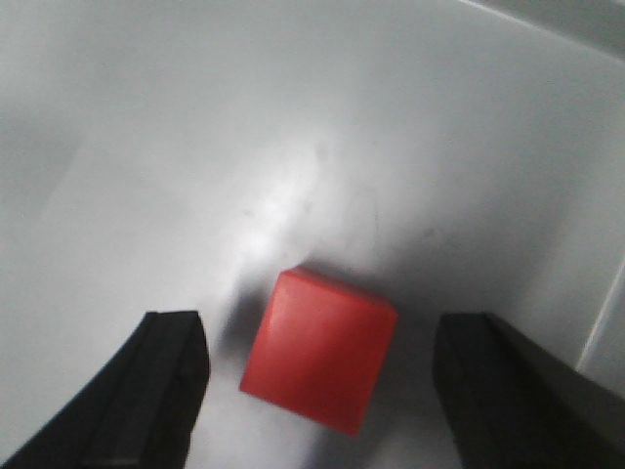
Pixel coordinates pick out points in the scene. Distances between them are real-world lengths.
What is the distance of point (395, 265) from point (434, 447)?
0.06 meters

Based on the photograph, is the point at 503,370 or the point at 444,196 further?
the point at 444,196

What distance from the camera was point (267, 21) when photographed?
178 millimetres

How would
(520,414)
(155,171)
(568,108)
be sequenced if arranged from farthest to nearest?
(155,171)
(568,108)
(520,414)

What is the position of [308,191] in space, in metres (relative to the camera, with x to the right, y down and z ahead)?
(-0.002, -0.010, 0.173)

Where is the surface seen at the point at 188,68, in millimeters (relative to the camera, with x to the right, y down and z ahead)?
(-47, -57, 183)

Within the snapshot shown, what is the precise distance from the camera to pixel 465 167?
16.6 centimetres

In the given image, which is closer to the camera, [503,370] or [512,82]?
[503,370]

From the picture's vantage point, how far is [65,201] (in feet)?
0.62

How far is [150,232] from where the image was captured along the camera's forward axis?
0.18m

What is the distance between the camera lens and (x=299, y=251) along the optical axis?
17.2cm

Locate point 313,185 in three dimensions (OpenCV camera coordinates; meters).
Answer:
(0.000, -0.012, 0.173)

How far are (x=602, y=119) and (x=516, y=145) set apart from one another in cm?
2.8

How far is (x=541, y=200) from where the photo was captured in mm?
162

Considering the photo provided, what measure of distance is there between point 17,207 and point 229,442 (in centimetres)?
12.3

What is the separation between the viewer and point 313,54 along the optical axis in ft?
0.57

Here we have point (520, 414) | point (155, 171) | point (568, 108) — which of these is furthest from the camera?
point (155, 171)

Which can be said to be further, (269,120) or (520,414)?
(269,120)

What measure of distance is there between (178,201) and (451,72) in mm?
109

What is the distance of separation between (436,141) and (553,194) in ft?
0.14

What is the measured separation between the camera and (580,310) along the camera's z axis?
0.521ft

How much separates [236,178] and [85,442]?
115 mm

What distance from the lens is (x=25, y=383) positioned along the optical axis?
187mm
